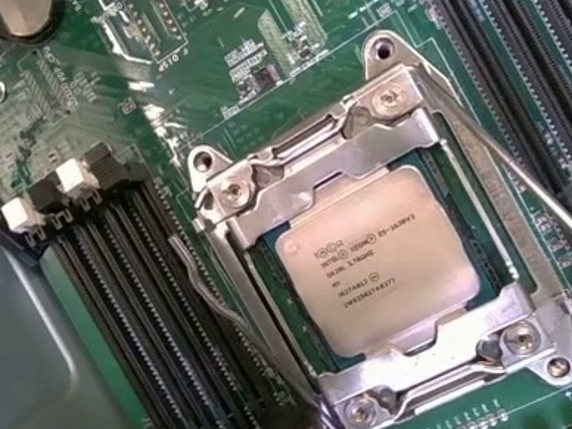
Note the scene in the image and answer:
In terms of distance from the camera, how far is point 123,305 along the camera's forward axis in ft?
0.559

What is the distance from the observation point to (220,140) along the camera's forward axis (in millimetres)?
164

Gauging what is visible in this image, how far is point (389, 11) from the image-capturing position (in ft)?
0.507

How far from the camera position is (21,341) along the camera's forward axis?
155mm

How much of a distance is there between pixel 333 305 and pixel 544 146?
2.55 inches

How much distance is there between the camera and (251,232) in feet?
0.514

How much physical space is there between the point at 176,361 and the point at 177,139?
6.5 centimetres

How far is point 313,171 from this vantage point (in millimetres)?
154

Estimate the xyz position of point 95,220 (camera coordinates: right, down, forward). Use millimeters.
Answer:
(-56, 2, 168)

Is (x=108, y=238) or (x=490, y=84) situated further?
(x=108, y=238)

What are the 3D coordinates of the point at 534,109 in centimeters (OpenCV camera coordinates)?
(6.0, -2.5, 14.8)

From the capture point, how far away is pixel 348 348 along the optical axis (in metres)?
0.154

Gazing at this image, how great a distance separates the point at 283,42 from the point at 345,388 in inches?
3.72

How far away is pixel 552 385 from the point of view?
0.503 feet

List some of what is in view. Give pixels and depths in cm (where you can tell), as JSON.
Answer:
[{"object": "green motherboard", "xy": [218, 53], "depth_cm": 16.2}, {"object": "cpu", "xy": [394, 273], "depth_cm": 15.1}, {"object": "thin wire lever", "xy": [199, 280]}, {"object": "coin battery", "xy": [22, 5], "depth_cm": 16.6}, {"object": "metal-framed socket", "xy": [521, 341], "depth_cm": 14.9}]

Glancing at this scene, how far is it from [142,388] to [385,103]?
0.108 metres
